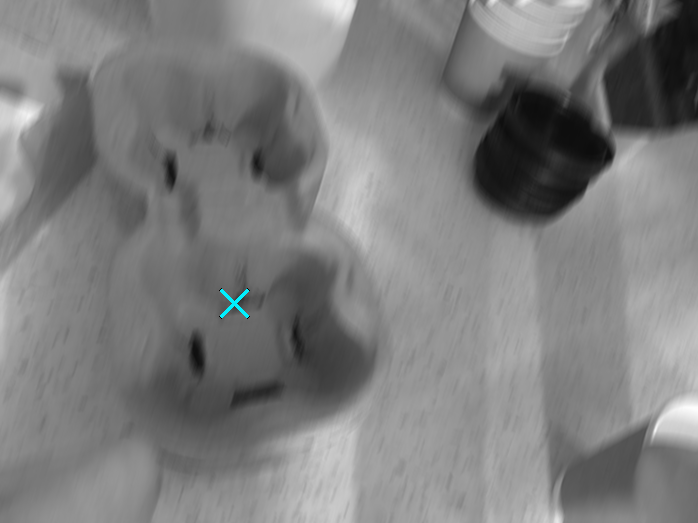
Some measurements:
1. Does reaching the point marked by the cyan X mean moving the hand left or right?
left
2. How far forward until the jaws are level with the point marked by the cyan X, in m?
roughly 0.138 m
